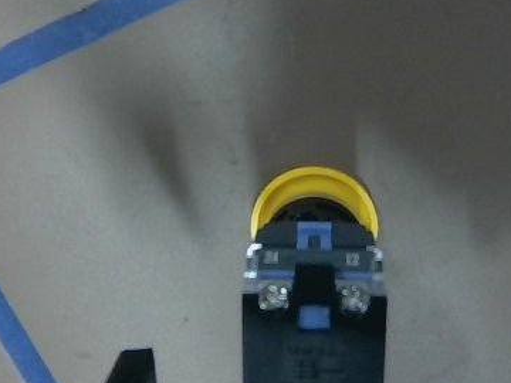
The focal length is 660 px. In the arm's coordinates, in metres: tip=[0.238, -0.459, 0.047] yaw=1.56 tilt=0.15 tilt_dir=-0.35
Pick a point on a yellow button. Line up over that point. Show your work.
Yellow button: pixel (308, 332)
Going straight down, the gripper lands at: (335, 364)
Error right in the image ≈ -0.007 m
Error up in the image ≈ 0.015 m
Image right, in the arm's axes = (cos(yaw), sin(yaw)) = (cos(1.56), sin(1.56)) = (0.011, 1.000)
Image up, in the arm's axes = (-sin(yaw), cos(yaw)) = (-1.000, 0.011)
Move = error right × image right + error up × image up = -0.007 × (0.011, 1.000) + 0.015 × (-1.000, 0.011) = (-0.015, -0.007) m
Target = tip + move = (0.238, -0.459) + (-0.015, -0.007) = (0.223, -0.466) m
Distance to move = √((-0.015)² + (-0.007)²) = 0.017 m
Already lined up (within 0.02 m)? 0.017 < 0.02, so yes
